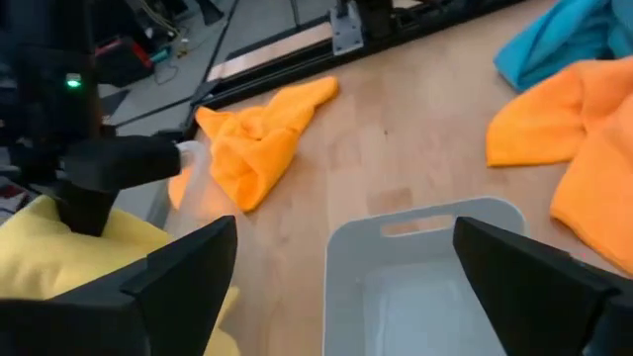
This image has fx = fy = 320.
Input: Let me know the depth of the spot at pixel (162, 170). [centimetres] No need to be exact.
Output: Approximately 22 cm.
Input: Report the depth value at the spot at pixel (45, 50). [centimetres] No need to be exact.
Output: Roughly 20 cm.
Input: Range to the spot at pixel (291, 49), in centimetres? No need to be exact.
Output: Depth: 63 cm.
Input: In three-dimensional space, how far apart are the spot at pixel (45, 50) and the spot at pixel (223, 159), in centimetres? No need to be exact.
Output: Estimated: 24 cm.
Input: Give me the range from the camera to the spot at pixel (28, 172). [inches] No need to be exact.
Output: It's about 8 in away.
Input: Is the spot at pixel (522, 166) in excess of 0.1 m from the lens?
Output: yes
